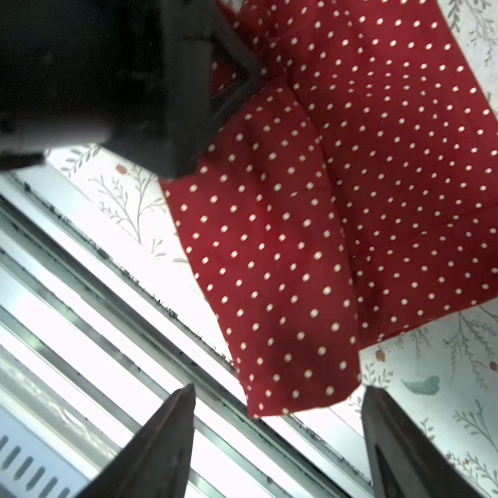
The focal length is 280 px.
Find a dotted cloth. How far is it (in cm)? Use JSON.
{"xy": [363, 213], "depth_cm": 20.8}
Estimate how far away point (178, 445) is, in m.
0.08
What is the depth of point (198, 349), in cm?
20.7
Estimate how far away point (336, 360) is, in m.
0.16
